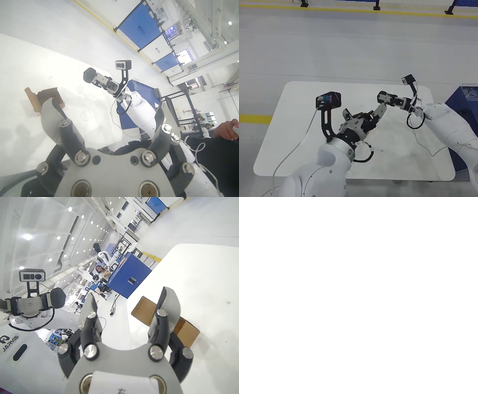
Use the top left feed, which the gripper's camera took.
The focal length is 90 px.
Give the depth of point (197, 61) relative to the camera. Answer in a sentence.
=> From the viewpoint of this photo, point (197, 61) is 479 cm away.
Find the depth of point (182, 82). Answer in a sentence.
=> Point (182, 82) is at a depth of 585 cm.
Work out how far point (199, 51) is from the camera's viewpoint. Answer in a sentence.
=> Point (199, 51) has a depth from the camera of 472 cm.
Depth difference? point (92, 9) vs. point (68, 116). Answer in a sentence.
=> Relative to the camera, point (92, 9) is deeper than point (68, 116) by 186 cm.
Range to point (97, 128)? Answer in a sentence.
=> Point (97, 128) lies at roughly 57 cm from the camera.
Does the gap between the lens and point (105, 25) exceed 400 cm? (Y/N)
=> N
